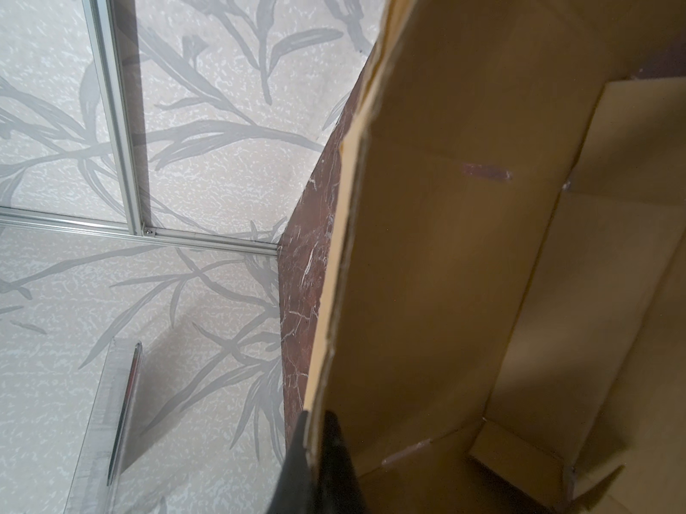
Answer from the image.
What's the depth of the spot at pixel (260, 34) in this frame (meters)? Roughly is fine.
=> 0.46 m.
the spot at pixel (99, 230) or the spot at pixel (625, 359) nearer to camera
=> The spot at pixel (625, 359).
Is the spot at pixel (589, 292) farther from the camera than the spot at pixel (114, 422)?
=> No.
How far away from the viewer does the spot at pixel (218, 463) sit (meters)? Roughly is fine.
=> 0.63 m.
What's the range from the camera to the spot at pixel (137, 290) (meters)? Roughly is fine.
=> 0.71 m.
